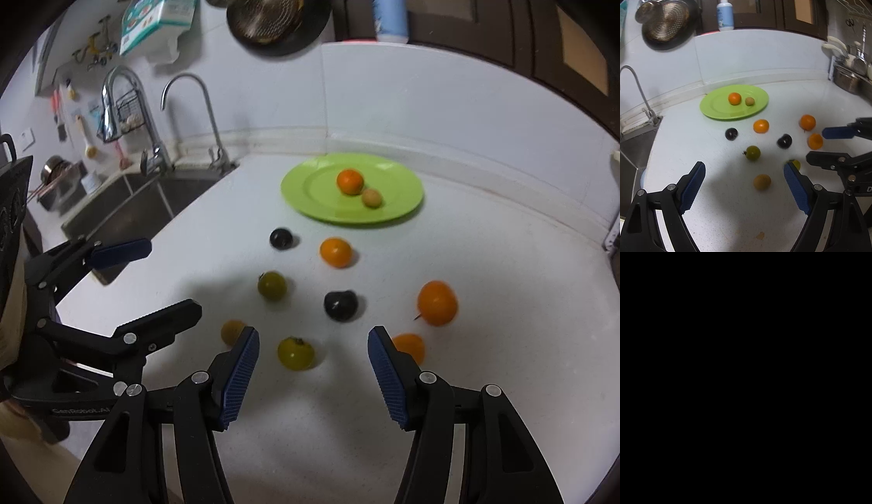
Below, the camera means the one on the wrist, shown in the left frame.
true width of the yellow-green fruit near [295, 353]: 3 centimeters
depth of the yellow-green fruit near [295, 353]: 17 centimeters
